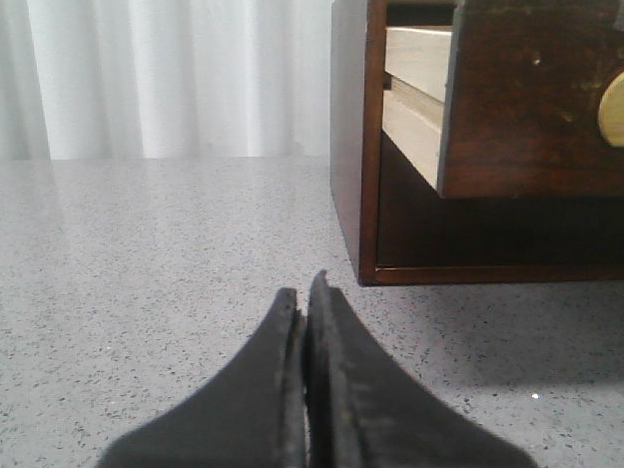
I need to know: is the surface at (385, 397) over 10 centimetres from the camera? -> no
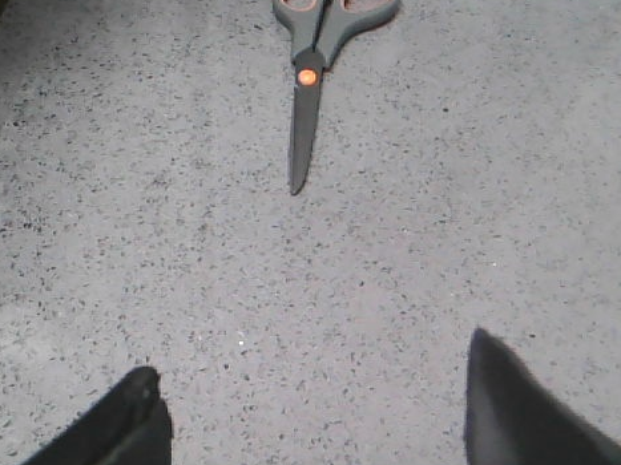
I need to know: is the surface at (580, 328) over 60 centimetres from the camera? -> no
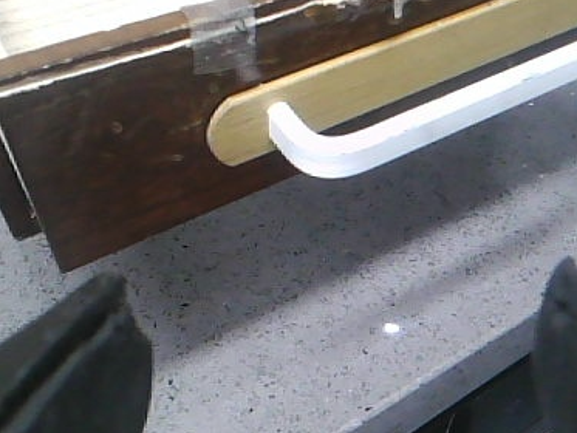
I need to know: is the surface at (126, 190) over 10 centimetres from the camera? -> yes
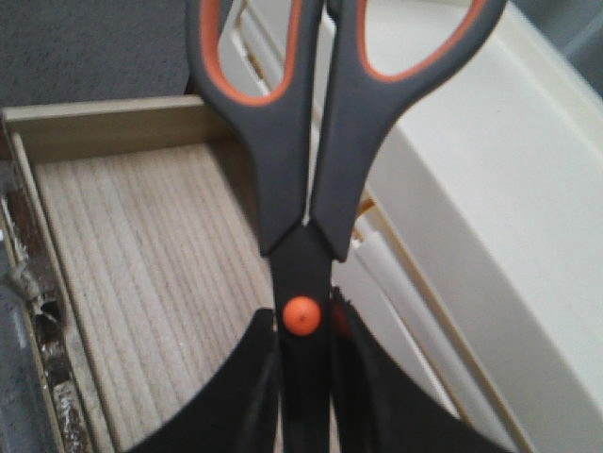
I need to know: is the surface at (529, 128) over 50 centimetres from the camera? -> no
